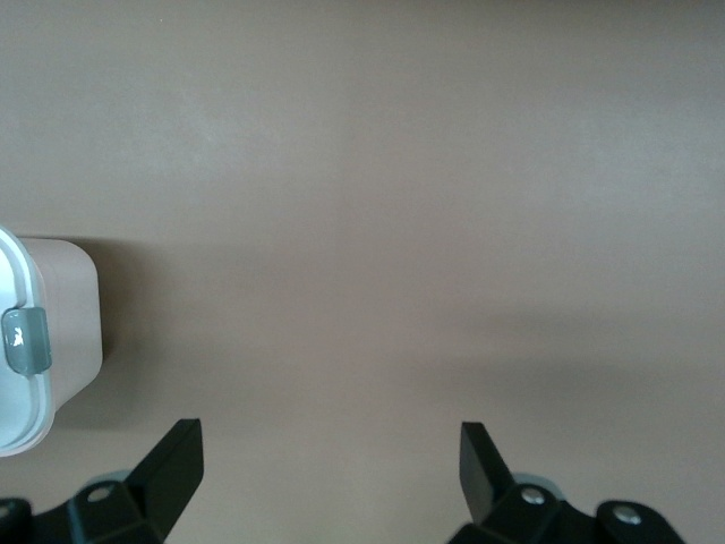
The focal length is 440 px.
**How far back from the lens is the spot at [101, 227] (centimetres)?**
About 55.5 cm.

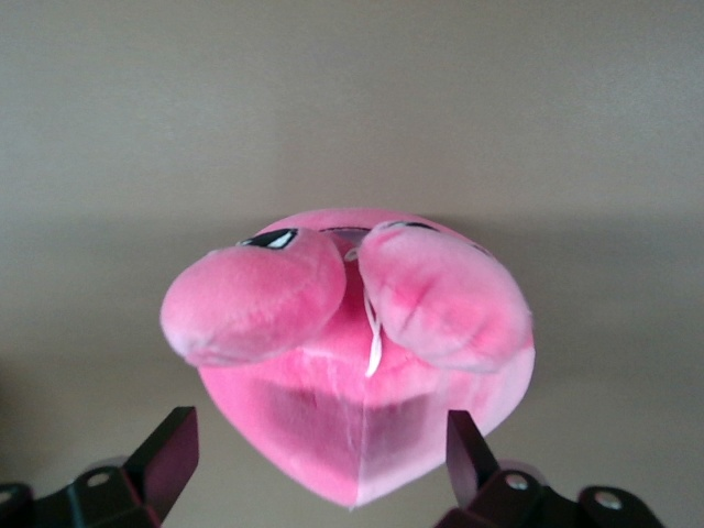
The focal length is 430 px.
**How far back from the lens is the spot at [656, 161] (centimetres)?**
About 26.2 cm.

